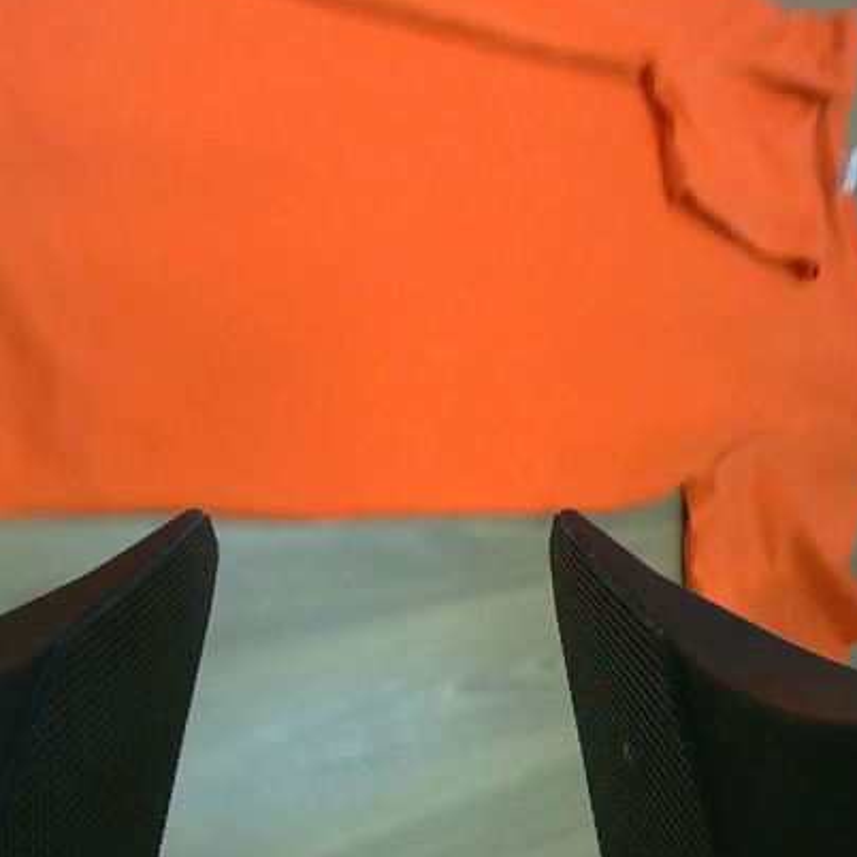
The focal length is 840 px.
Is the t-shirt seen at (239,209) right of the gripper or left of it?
Should be left.

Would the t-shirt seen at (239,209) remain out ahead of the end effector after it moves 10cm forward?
yes

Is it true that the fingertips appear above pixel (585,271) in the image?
No.

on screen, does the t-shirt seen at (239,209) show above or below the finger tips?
In the camera image, the t-shirt seen at (239,209) is above the finger tips.

